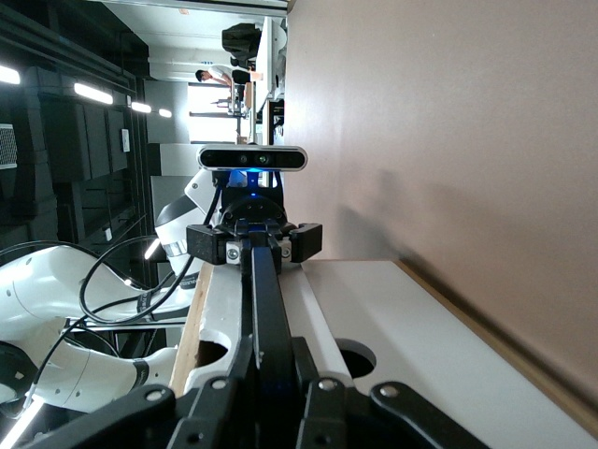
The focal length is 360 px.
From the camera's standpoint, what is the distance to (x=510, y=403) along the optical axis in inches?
6.48

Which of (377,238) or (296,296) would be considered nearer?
(296,296)

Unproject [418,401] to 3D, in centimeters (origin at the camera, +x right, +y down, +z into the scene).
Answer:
(3.5, 5.3, 10.9)

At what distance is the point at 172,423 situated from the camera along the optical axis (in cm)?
10.6

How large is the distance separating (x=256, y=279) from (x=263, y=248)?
5.3 centimetres

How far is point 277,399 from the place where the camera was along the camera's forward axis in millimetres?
126

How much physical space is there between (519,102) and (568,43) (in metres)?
0.039

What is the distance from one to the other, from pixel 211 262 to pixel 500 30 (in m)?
0.261

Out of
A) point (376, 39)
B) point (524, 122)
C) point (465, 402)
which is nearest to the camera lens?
point (465, 402)

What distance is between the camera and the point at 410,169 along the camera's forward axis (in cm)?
36.4

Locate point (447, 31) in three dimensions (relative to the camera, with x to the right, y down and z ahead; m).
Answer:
(0.120, -0.160, 0.295)

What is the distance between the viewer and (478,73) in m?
0.257

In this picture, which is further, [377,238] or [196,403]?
[377,238]

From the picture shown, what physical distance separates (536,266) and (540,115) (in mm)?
86

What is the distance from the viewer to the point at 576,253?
0.595 feet

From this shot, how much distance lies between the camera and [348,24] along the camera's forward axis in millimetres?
562

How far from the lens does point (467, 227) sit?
27.2 cm
